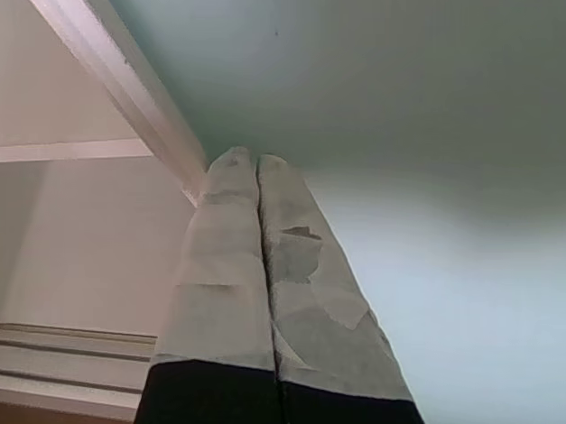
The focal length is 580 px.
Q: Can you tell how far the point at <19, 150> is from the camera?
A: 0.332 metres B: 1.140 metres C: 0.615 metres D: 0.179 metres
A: A
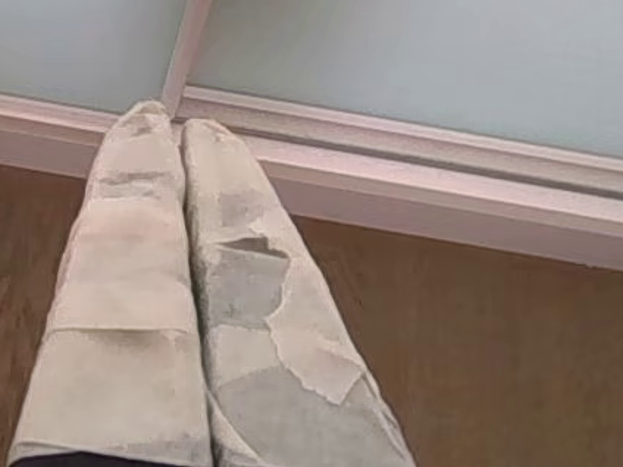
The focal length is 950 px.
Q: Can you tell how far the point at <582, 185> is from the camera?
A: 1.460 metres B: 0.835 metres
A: B
